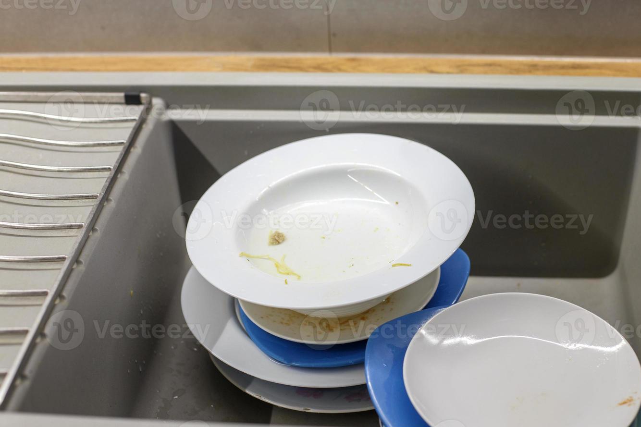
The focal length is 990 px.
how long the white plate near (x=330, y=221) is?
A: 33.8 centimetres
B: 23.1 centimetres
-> B
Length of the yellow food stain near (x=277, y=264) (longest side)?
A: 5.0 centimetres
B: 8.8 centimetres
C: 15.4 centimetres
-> A
